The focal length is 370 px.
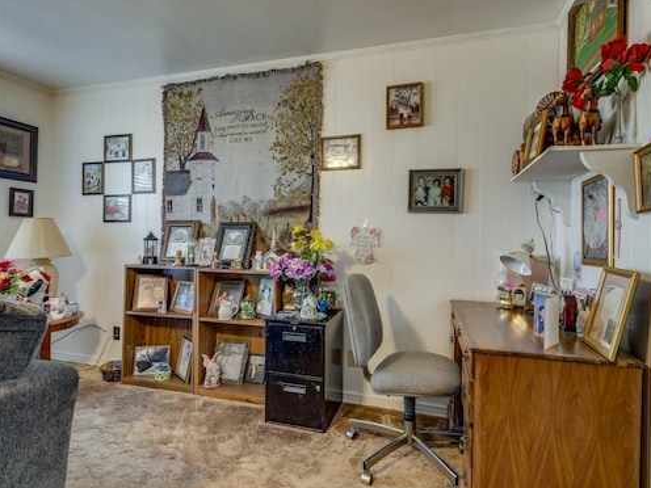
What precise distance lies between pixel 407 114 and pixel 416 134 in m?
0.15

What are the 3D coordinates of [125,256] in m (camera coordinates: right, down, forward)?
(-1.78, 0.11, 3.22)

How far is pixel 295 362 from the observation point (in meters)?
2.33

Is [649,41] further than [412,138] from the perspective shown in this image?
No

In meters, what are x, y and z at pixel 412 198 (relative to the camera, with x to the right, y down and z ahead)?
(0.60, -0.32, 2.58)

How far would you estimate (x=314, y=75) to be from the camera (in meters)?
2.74

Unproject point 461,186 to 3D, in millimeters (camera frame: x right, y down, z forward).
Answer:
(900, -383, 2492)

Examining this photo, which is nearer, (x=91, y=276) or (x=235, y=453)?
(x=235, y=453)

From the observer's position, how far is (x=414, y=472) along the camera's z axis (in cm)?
192

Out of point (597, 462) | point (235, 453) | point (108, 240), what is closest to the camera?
point (597, 462)

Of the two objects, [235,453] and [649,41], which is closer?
[649,41]

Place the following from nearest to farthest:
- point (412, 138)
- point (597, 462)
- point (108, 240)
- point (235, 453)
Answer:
point (597, 462)
point (235, 453)
point (412, 138)
point (108, 240)

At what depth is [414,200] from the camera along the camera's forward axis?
2.58 metres

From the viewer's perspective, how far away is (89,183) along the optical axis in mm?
3310

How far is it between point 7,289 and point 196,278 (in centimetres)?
109

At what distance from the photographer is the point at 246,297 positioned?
287cm

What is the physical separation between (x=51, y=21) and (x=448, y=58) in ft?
8.50

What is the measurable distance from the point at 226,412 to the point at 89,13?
2.67m

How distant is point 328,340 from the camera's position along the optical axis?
237cm

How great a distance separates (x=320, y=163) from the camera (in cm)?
274

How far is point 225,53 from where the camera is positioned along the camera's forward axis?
106 inches

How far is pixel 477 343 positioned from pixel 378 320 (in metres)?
0.81

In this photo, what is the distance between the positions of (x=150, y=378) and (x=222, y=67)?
257 centimetres
